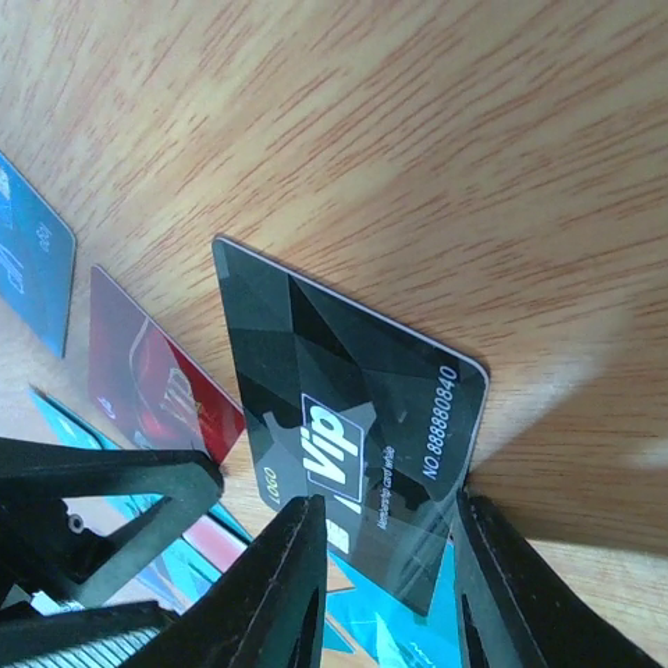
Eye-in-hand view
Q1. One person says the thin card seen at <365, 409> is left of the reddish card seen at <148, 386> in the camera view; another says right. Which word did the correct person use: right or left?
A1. right

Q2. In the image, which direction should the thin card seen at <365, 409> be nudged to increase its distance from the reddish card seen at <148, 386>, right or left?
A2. right

